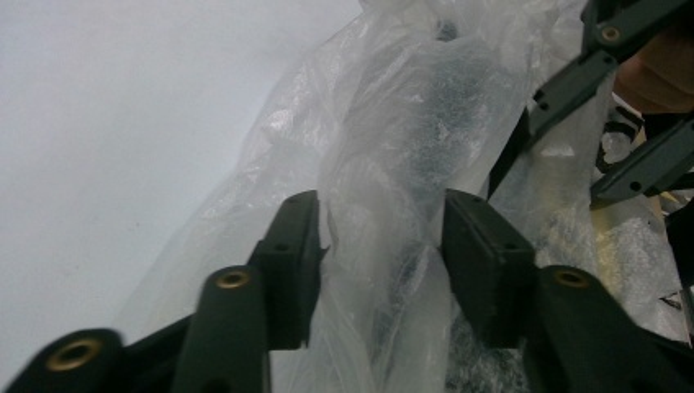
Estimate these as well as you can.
The range from the camera to the bag at (424, 123) is 13.1 cm.
Along the camera's viewing axis, the point at (545, 102) is 12.8 cm out.
Measured point to point, the bag at (424, 123) and the point at (392, 308) are 6.9 cm apart.
The camera's distance to the point at (239, 40) comes out to 24.3 cm.
The point at (138, 166) lies at roughly 17.4 cm from the camera.
In this image, the point at (236, 243) is behind the point at (392, 308) by roughly 6.6 cm.
